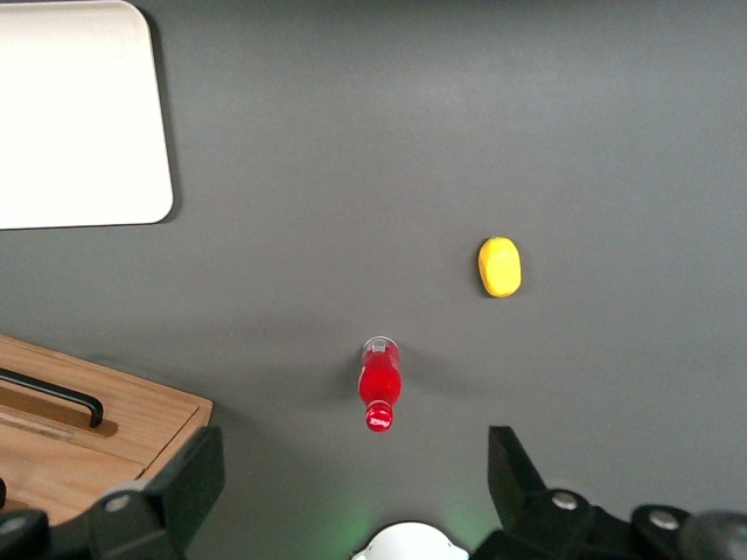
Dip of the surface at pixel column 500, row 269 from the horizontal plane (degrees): 3°
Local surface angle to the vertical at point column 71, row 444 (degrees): 5°
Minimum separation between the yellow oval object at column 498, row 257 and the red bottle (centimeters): 14.1 cm
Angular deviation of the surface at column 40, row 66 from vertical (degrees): 90°
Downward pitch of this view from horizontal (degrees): 77°
